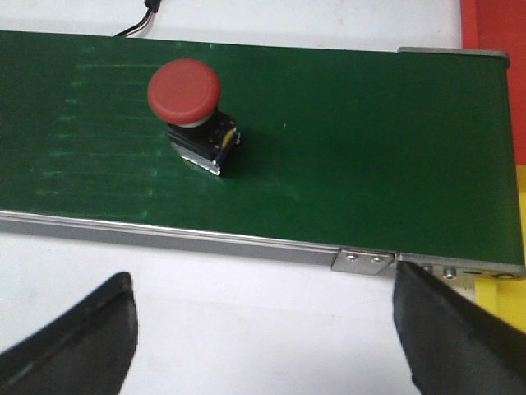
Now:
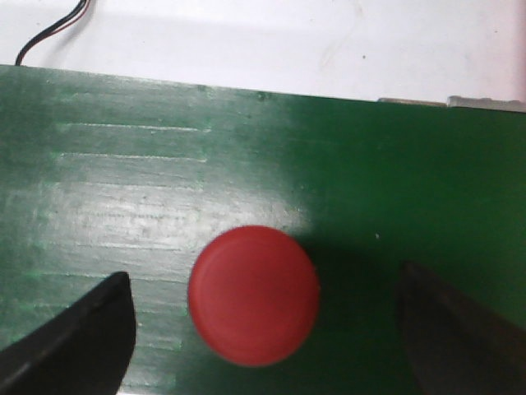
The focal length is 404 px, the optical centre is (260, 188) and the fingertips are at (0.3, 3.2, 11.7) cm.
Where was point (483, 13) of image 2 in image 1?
[429, 20]
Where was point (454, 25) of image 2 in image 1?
[408, 27]
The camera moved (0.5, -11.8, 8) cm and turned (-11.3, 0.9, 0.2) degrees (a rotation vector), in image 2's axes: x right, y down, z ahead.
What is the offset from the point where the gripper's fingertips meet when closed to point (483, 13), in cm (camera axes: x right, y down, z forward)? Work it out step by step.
Same point in image 1: (429, 20)
Lens distortion: small
Without the rotation = (429, 20) rotated by (11.3, -0.9, -0.2) degrees = (439, -82)
Shift in y = -82 - 13 = -95 px
Pixels from centre = -82 - 188 = -270 px
Depth = (focal length · move down - pixels from centre · move ahead) / shift = (404 · (-11.8) - (-270) · 8) / (-95) = (-4767.2 - (-2160)) / (-95) = -2607.2 / (-95) = 27.4 cm
Right of the camera ≈ 14.9 cm
Down from the camera ≈ -11.8 cm
From the fingertips = (right, down, depth) - fingertips = (14.9, -11.8, 27.4) - (0.3, 3.2, 11.7) = (14.6, -15.0, 15.7) cm
Would closing now pinch that exact spot? no
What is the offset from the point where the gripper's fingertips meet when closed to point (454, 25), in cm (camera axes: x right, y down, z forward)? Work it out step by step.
Same point in image 1: (408, 27)
Lens distortion: small
Without the rotation = (408, 27) rotated by (11.3, -0.9, -0.2) degrees = (416, -74)
Shift in y = -74 - 25 = -99 px
Pixels from centre = -74 - 188 = -262 px
Depth = (focal length · move down - pixels from centre · move ahead) / shift = (404 · (-11.8) - (-262) · 8) / (-99) = (-4767.2 - (-2096)) / (-99) = -2671.2 / (-99) = 27.0 cm
Right of the camera ≈ 12.8 cm
Down from the camera ≈ -10.8 cm
From the fingertips = (right, down, depth) - fingertips = (12.8, -10.8, 27.0) - (0.3, 3.2, 11.7) = (12.5, -14.0, 15.3) cm
Would closing now pinch that exact spot? no
